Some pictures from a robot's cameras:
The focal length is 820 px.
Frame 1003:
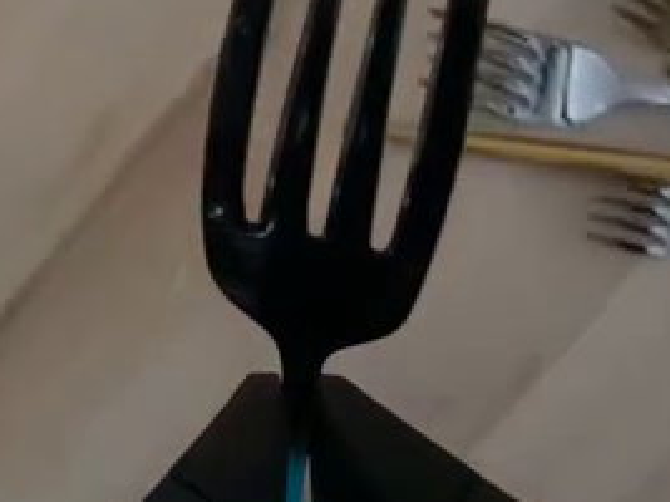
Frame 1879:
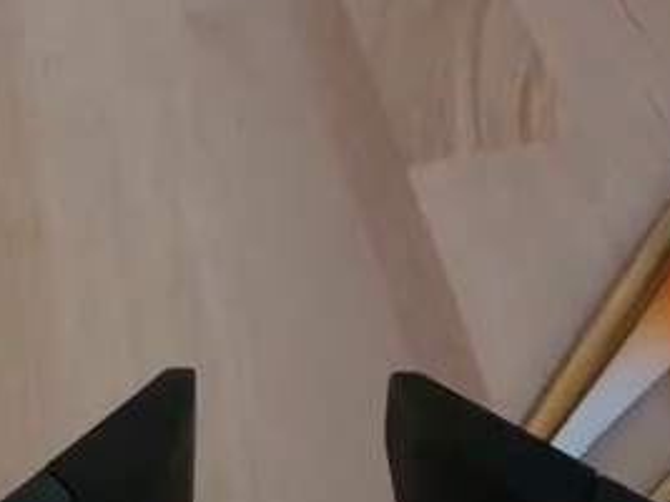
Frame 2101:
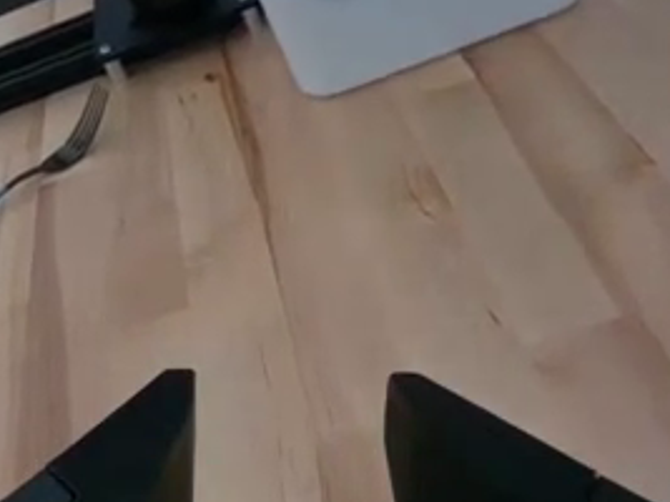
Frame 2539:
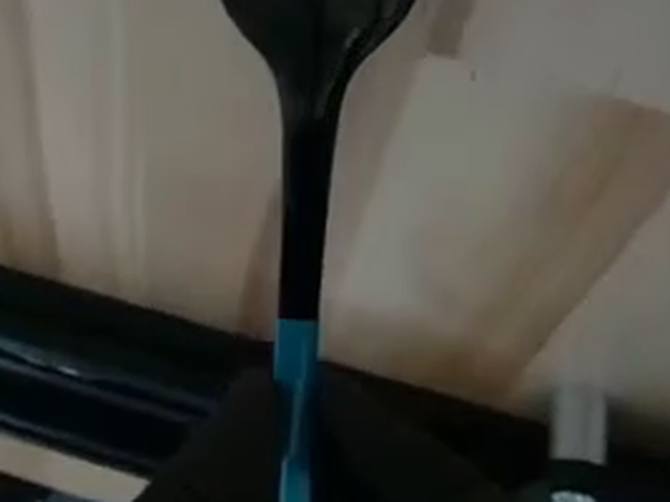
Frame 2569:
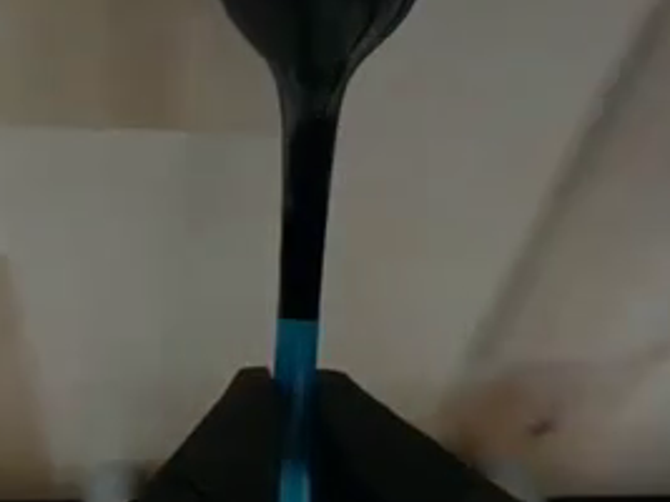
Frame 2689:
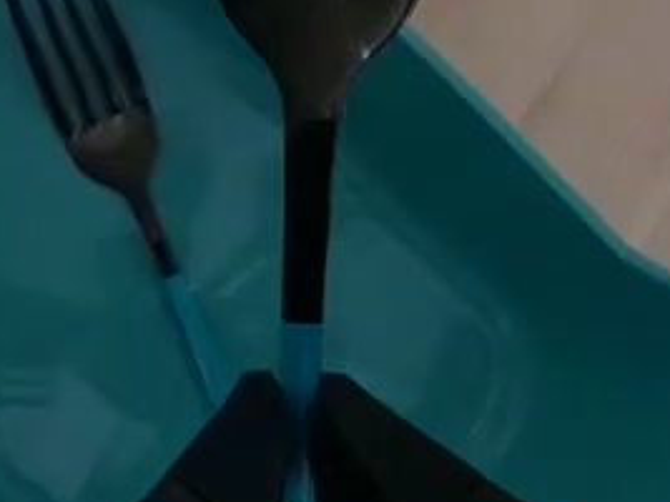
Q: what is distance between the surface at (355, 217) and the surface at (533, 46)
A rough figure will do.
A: 7 cm.
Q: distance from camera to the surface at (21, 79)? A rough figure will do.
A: 19 cm.
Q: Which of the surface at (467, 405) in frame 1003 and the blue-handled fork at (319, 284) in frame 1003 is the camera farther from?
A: The surface at (467, 405) in frame 1003.
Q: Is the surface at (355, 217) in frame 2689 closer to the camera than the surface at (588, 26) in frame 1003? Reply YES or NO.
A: YES.
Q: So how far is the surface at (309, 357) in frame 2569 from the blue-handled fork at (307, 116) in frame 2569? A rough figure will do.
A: 3 cm.
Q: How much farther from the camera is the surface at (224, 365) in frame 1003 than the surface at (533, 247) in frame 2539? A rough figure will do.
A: 9 cm.
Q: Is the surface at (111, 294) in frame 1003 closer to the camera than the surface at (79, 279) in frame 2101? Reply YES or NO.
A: YES.
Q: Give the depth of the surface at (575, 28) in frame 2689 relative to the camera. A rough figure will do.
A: 22 cm.
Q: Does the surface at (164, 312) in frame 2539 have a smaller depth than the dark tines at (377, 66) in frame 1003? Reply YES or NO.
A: NO.
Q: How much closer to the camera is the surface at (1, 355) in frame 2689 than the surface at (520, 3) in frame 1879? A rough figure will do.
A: 6 cm.
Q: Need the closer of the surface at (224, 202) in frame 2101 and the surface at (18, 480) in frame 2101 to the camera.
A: The surface at (18, 480) in frame 2101.
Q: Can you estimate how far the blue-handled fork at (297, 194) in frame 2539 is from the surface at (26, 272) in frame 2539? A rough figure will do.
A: 14 cm.
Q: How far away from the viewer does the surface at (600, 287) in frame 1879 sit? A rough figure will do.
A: 20 cm.
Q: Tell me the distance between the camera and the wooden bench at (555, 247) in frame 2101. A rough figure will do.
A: 38 cm.
